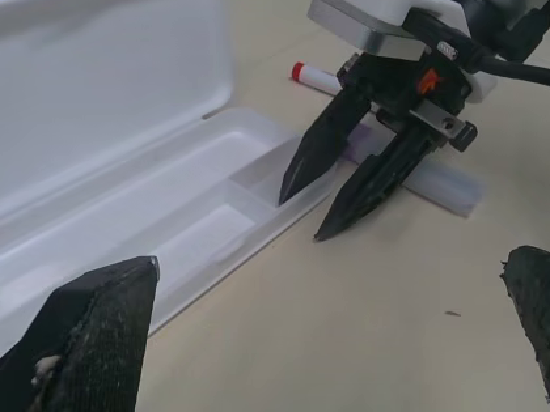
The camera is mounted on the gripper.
Who is nearer to the camera, the pale-lavender marker near (444, 187) or the red marker near (313, 76)? Tell me briefly.
The pale-lavender marker is in front.
Who is nearer to the camera, the spot at (377, 389) or the spot at (287, 147)? Tell me briefly.
The spot at (377, 389) is in front.
Who is nearer to the camera, the spot at (80, 191) or the spot at (379, 334)? Tell me briefly.
The spot at (379, 334) is in front.
Who is nearer to the camera, the spot at (478, 221) or the spot at (113, 279)? Tell me briefly.
The spot at (113, 279) is in front.
Need depth of the spot at (1, 204) from the camera. In cm, please. Roughly is fine. Tell me briefly.
The camera is 27 centimeters from the spot at (1, 204).
Straight-line distance, the pale-lavender marker near (444, 187) to the red marker near (313, 76)? In cm, please. Roughly is fine. Tell me briefly.
The distance is about 15 centimeters.
How far from the spot at (379, 334) is the spot at (478, 221)? In cm, please. Roughly is fine. Tell me briefly.
Close to 11 centimeters.
